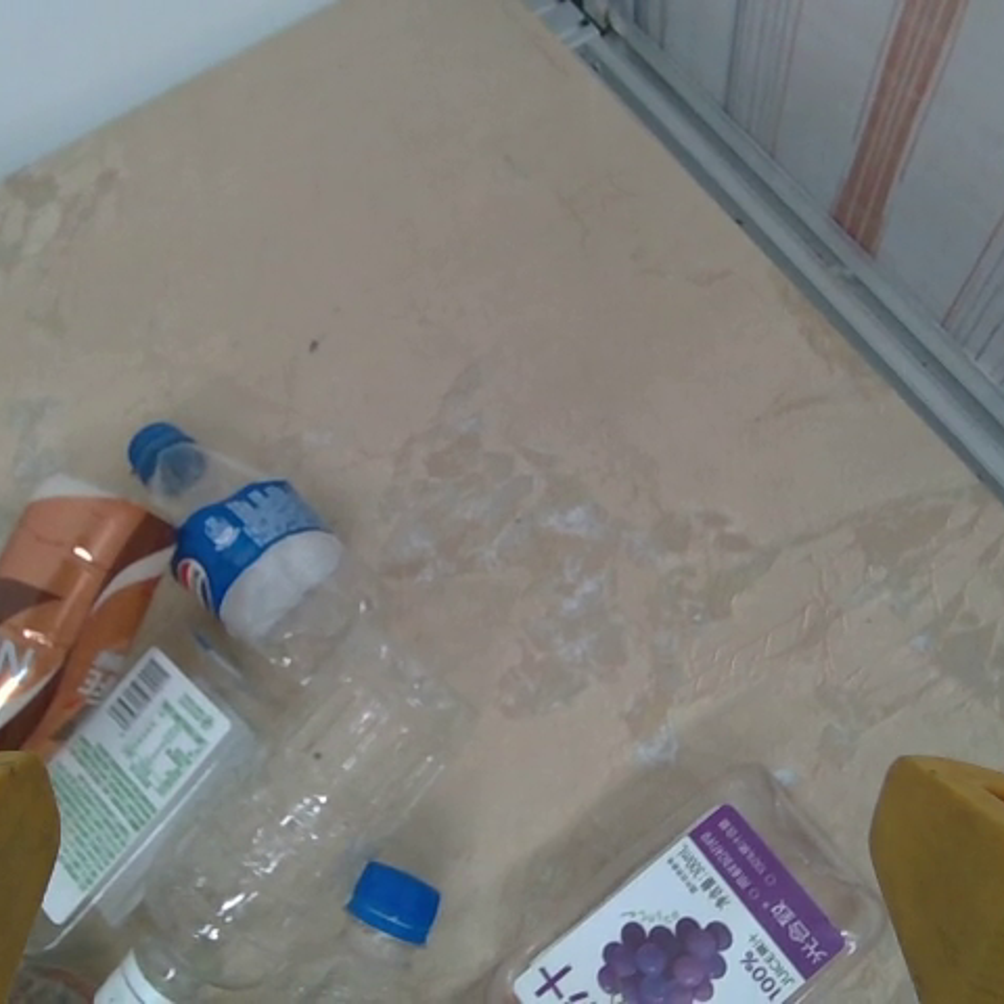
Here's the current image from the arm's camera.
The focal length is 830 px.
Question: how long the blue cap at pixel (400, 904) in real life
Roughly is fine. Spell it out.
Answer: Thirty millimetres.

Question: What would you say the width of the purple grape label at pixel (724, 837) is? Roughly is fine. Spell it out.
Answer: Seventeen millimetres.

Question: In this picture, how far from the camera is the blue label at pixel (226, 534)? Roughly is fine. Spell it out.
Answer: Three hundred forty-four millimetres.

Question: The blue label at pixel (226, 534) and the blue cap at pixel (400, 904): distance? Roughly is fine. Spell it out.
Answer: One hundred fifty-nine millimetres.

Question: How far away does the purple grape label at pixel (724, 837) sit from the point where this was shot? Roughly is fine. Spell it out.
Answer: Two hundred sixty-eight millimetres.

